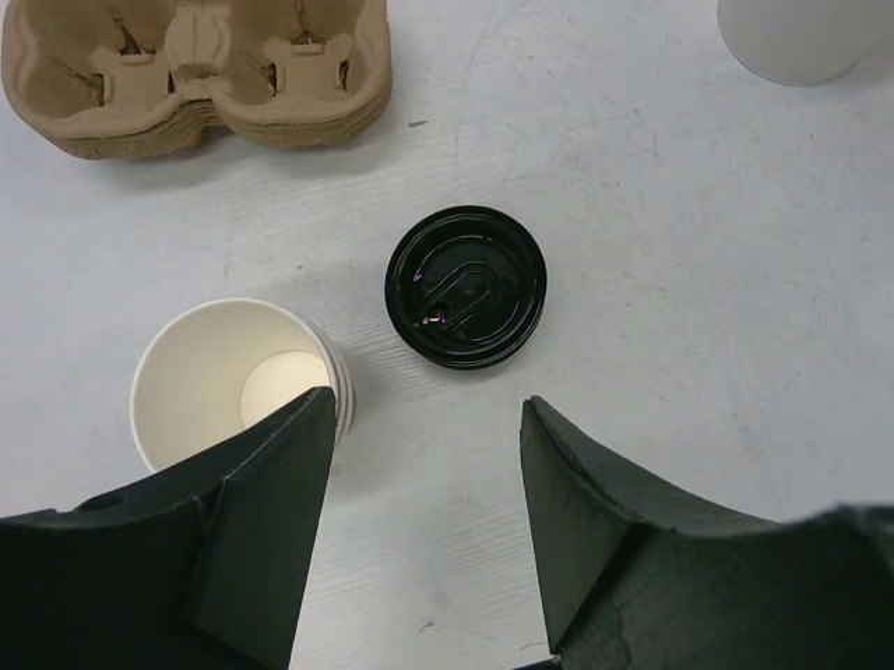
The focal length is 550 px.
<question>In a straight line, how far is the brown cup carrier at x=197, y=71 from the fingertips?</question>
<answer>The gap from the gripper tips to the brown cup carrier at x=197, y=71 is around 26.4 cm.</answer>
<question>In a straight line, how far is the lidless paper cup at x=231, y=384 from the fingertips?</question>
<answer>The gap from the gripper tips to the lidless paper cup at x=231, y=384 is around 18.4 cm.</answer>
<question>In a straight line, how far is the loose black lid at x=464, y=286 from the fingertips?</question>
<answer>The gap from the gripper tips to the loose black lid at x=464, y=286 is around 17.2 cm.</answer>
